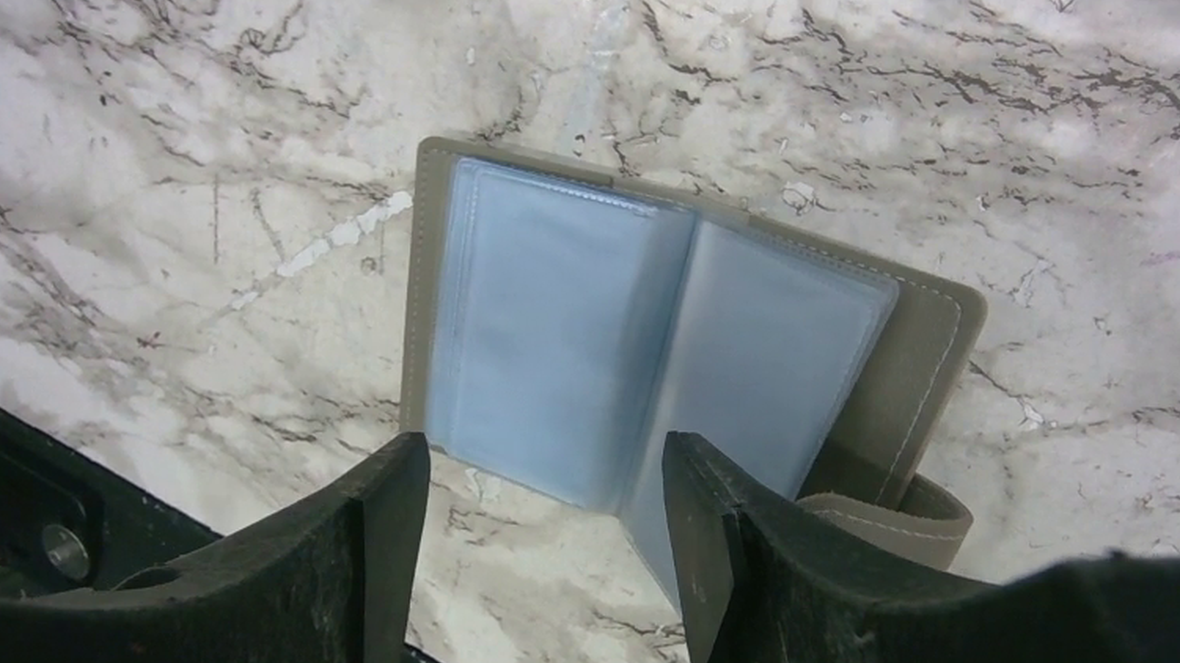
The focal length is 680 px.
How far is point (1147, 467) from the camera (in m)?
0.167
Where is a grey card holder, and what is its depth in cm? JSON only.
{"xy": [630, 313], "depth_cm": 17.9}
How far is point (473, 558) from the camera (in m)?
0.250
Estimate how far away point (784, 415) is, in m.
0.159
